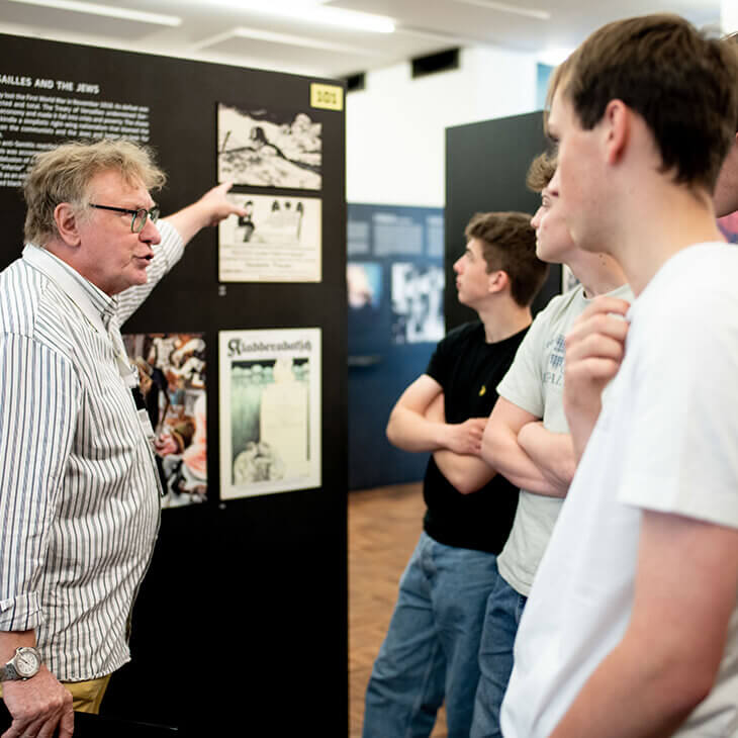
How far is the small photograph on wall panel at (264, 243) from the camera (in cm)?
289.3
